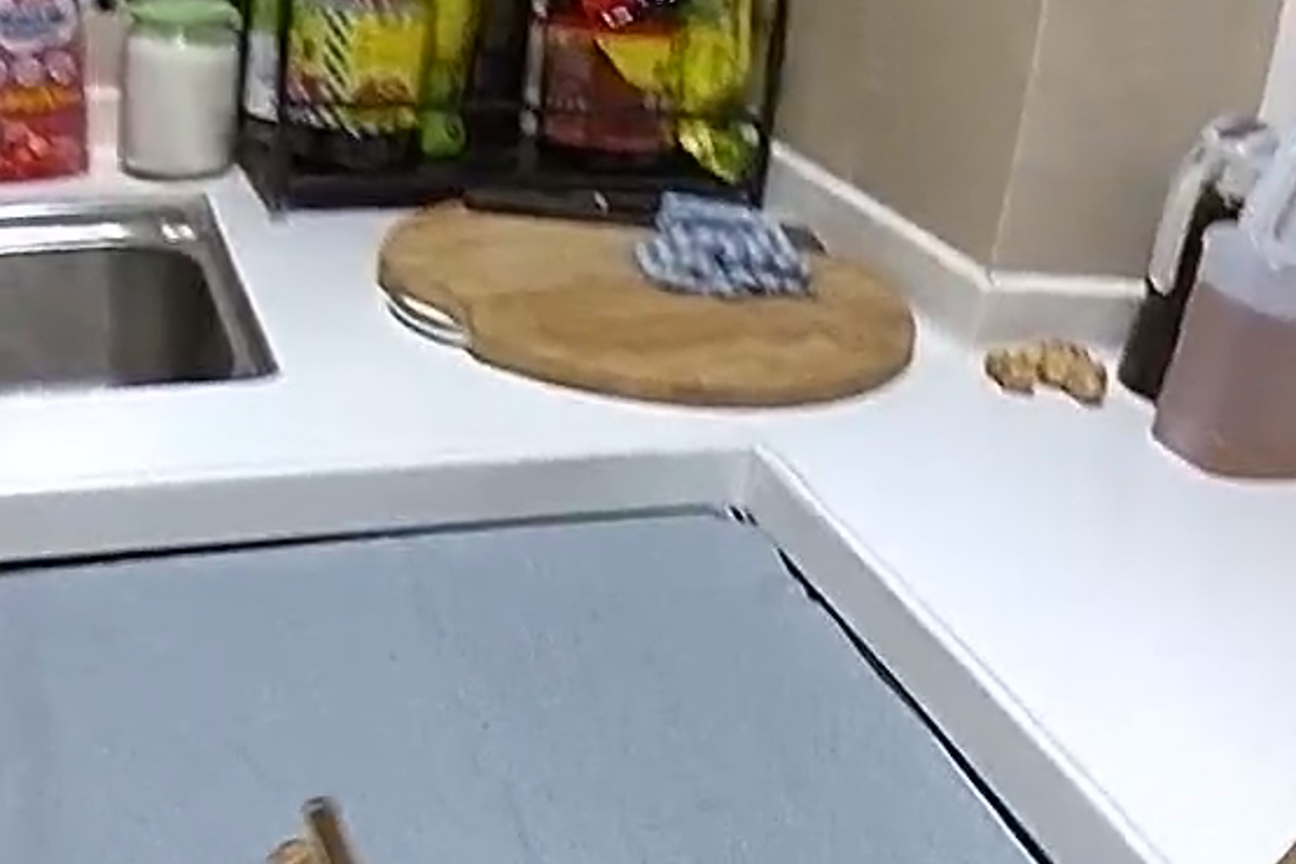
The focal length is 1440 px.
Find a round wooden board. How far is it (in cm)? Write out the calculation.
Pixel: (547, 297)
Endpoints: (381, 280), (912, 349)
Size in the image = √((912 - 381)² + (349 - 280)²) = 535 px
True size ≈ 33.8 cm
Distance = focal length × true size / size in the image = 1440 × 33.8 / 535 = 91.0 cm
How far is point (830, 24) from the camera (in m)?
1.03
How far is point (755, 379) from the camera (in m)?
0.81
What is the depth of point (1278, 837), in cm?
51.0
